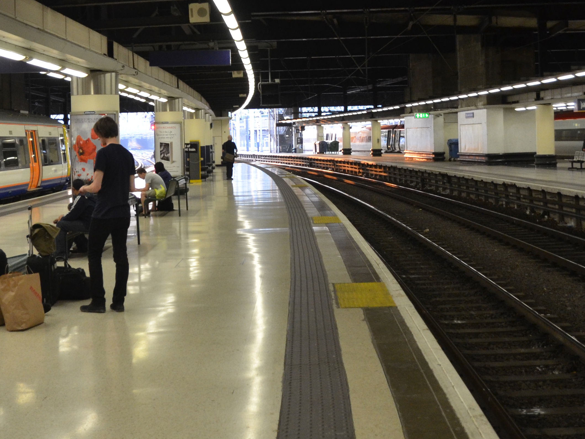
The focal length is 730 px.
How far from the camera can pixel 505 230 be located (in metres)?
16.8

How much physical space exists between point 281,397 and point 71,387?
1346mm

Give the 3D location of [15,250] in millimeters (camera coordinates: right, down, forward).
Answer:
(-4081, 433, 11060)

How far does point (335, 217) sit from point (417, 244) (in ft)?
7.47

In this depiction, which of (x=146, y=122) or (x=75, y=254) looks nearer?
(x=75, y=254)

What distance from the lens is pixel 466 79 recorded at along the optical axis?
2552 centimetres

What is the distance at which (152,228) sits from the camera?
14.3 m

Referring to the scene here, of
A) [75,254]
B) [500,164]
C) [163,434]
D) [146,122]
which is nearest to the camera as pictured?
[163,434]

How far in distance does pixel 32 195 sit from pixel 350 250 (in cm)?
1525

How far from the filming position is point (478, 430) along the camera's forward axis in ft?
13.1

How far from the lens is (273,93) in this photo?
4706 cm

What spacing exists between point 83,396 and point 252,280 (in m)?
4.03

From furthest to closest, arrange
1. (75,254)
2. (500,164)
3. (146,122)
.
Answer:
(146,122) > (500,164) > (75,254)

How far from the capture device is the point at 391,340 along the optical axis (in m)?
5.92

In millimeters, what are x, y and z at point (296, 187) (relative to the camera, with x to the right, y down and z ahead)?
(152, -1258, 28099)

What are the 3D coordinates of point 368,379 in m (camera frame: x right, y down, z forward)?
(0.50, 1.02, 4.90)

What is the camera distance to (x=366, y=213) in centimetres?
2086

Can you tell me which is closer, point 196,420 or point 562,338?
point 196,420

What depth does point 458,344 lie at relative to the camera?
745 centimetres

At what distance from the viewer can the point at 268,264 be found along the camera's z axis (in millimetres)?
9793

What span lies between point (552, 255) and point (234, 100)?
32.8m

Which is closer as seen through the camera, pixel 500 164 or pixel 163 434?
pixel 163 434

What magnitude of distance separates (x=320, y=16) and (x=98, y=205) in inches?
456
